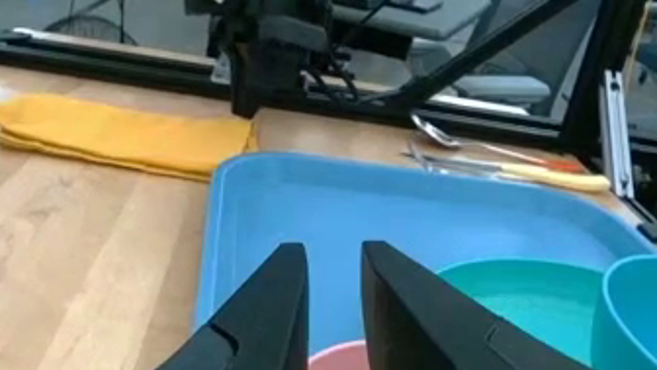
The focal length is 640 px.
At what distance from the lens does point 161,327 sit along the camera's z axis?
35.8 cm

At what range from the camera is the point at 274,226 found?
0.49 meters

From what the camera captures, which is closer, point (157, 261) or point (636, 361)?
point (636, 361)

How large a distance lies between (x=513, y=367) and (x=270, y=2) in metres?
0.53

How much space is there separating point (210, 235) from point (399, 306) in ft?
1.14

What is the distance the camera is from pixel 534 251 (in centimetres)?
53.9

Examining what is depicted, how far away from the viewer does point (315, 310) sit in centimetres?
40.2

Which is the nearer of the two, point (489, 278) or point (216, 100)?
point (489, 278)

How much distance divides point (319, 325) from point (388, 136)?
0.38m

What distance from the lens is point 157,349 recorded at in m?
0.34

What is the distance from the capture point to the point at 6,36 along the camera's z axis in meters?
0.74

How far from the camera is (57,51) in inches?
28.93

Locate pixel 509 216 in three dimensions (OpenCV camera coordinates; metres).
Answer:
(0.160, 0.027, 0.588)

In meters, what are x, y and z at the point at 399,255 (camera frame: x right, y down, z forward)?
(0.011, 0.011, 0.102)

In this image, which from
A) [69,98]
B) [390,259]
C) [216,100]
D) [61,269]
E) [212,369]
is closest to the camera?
[212,369]

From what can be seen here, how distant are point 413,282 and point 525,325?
34.7cm

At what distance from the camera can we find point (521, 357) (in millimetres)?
69

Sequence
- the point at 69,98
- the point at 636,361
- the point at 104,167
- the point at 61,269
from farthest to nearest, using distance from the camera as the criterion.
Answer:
the point at 69,98
the point at 104,167
the point at 61,269
the point at 636,361

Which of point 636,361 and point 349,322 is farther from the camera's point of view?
point 349,322

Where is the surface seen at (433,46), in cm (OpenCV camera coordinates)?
(17.3, -23.4, 107.4)

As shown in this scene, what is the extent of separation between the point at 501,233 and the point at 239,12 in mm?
302

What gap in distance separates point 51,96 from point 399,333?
60.8cm

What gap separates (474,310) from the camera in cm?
8.0
